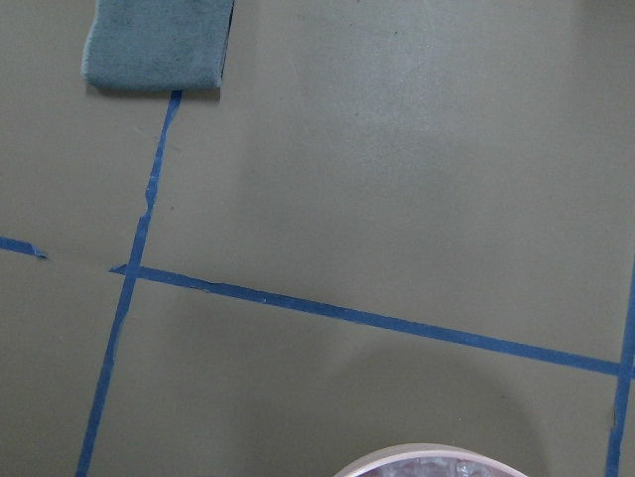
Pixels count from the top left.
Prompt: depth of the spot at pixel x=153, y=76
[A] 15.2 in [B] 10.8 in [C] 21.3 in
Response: A

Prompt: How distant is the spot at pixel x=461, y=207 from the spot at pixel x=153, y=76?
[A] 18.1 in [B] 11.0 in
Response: B

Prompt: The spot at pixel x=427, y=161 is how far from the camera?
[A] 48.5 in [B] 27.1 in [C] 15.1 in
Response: C

